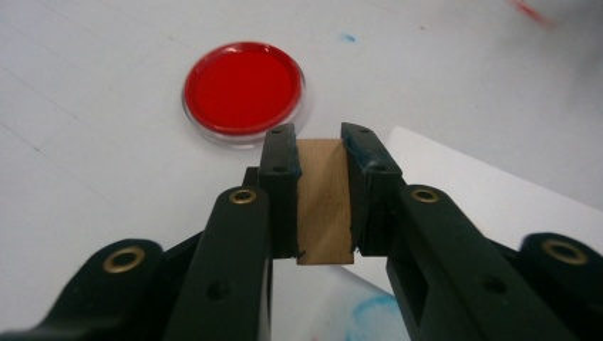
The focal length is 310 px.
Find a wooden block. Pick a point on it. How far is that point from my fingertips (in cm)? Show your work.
Where the fingertips would meet: at (315, 157), depth ≈ 10.8 cm
Wooden block: at (323, 188), depth ≈ 9.6 cm
Ahead = object depth - fingertip depth = 9.6 - 10.8 = -1.2 cm
Right of the fingertips ≈ 0.2 cm
Down from the fingertips ≈ 1.0 cm
Straight-line distance = sqrt(ahead^2 + right^2 + down^2) = sqrt((-1.2)^2 + 0.2^2 + 1.0^2) = 1.6 cm
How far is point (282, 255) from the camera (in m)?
0.09
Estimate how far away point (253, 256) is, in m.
0.06
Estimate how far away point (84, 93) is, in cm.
21.6
